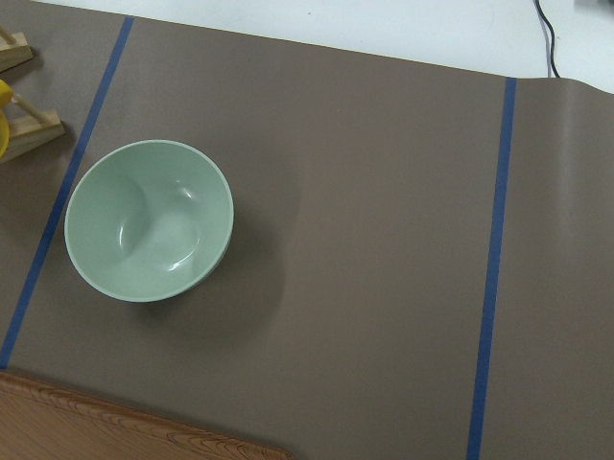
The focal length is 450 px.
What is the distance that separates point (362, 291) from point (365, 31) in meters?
0.355

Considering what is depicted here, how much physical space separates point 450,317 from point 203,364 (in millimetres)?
212

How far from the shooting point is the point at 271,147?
16.95 inches

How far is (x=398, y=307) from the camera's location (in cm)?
38.4

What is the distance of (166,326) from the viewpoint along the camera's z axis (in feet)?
1.260

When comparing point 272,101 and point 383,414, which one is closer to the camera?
point 383,414

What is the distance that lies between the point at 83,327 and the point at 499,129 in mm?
421

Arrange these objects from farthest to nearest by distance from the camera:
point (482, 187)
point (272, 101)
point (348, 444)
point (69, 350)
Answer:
point (272, 101), point (482, 187), point (69, 350), point (348, 444)

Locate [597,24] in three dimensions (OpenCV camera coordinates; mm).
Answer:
(371, -267, 567)

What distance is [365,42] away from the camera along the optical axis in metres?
0.559

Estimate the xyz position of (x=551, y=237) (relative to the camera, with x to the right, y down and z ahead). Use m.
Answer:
(0.217, 0.004, 0.397)

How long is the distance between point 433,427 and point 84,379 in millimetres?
289

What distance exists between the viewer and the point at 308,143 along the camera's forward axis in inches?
16.97

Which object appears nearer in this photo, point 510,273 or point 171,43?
point 510,273

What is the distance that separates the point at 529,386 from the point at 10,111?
0.544 m

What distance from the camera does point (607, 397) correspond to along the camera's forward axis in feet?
1.177

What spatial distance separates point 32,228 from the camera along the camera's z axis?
41.3 centimetres

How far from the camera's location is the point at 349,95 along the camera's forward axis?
44.5 centimetres

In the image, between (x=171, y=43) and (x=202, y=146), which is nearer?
(x=202, y=146)

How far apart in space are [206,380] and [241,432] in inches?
1.97

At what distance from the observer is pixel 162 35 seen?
1.549ft

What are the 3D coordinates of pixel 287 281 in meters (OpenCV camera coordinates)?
(-0.018, 0.043, 0.393)

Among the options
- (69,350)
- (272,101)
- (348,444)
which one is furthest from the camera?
(272,101)
